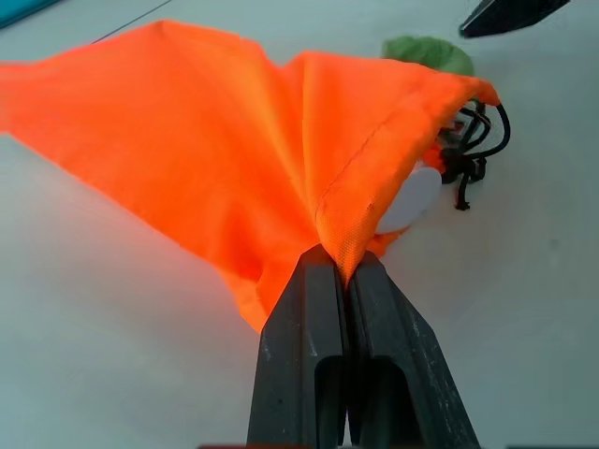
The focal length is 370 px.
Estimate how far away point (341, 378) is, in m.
0.06
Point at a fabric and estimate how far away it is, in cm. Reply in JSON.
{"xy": [440, 55], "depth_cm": 19.0}
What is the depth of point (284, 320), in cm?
6.8
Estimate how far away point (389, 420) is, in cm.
6.2
